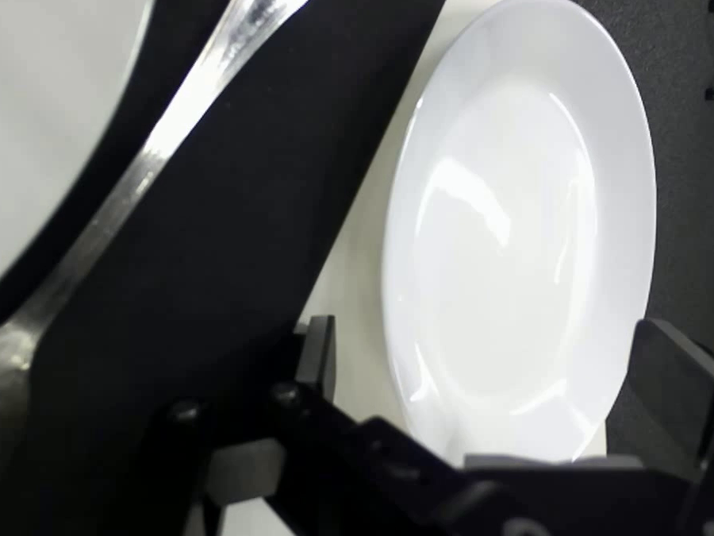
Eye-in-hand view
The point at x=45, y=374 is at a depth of 11.3 centimeters.
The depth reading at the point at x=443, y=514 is 7.1 centimeters.
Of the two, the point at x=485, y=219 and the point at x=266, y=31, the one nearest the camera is the point at x=266, y=31.
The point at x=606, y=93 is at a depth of 22.9 centimeters.
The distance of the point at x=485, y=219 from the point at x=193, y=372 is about 12.6 centimeters.
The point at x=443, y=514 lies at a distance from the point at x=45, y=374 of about 8.6 centimeters.
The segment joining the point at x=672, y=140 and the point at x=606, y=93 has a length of 240.2 centimeters.
